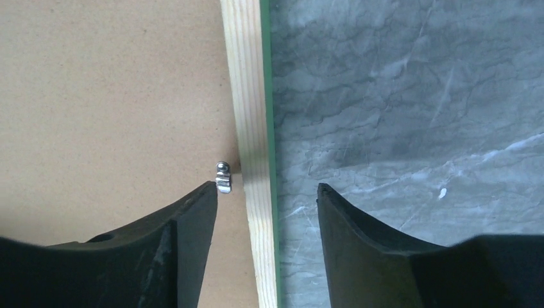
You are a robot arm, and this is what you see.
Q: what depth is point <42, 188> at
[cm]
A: approx. 20.5 cm
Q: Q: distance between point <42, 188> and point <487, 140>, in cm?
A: approx. 29.2 cm
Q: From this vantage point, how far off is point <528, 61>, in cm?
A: approx. 11.8 cm
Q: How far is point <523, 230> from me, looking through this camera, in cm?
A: approx. 17.0 cm
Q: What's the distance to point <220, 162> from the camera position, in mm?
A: approx. 168 mm
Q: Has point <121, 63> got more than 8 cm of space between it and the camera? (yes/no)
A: yes
